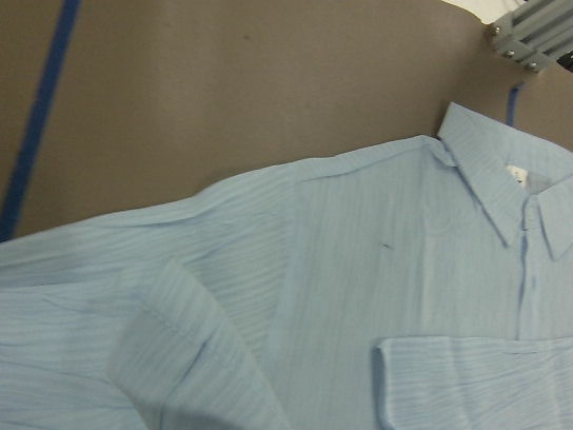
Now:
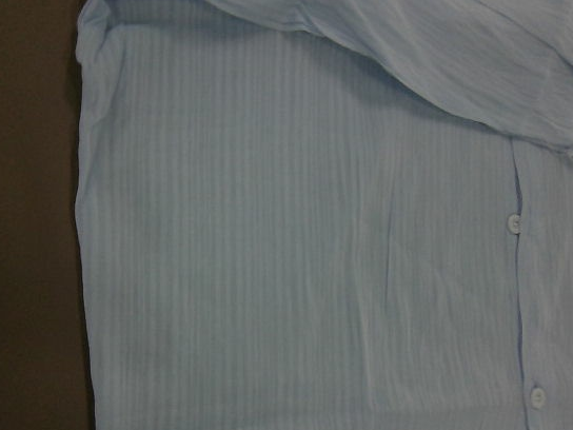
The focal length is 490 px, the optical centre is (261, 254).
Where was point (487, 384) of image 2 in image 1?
out of view
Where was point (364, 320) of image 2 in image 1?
out of view
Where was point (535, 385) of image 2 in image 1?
out of view
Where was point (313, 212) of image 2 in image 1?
out of view
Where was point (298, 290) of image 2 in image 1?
out of view
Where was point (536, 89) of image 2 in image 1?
out of view
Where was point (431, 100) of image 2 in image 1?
out of view
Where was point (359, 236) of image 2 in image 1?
out of view
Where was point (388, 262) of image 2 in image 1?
out of view
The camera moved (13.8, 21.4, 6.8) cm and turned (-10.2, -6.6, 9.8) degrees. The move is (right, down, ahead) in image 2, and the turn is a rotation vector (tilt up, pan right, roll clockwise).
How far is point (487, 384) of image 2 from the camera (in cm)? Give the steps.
In image 1: out of view, so can't triangulate
Estimated depth ≈ 30.7 cm
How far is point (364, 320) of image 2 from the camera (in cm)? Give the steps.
In image 1: out of view, so can't triangulate
Estimated depth ≈ 28.2 cm
